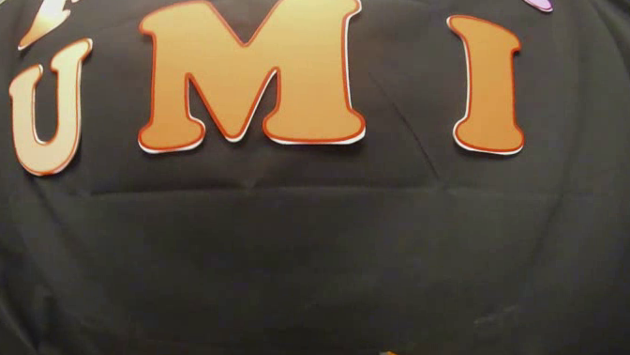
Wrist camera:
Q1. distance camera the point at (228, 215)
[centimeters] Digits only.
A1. 47.8

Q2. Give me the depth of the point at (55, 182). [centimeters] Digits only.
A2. 47.1

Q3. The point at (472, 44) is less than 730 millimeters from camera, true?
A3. yes

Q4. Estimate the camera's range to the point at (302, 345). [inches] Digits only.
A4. 19.6

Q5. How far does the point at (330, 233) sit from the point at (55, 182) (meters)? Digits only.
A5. 0.591

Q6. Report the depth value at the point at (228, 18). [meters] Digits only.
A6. 0.446

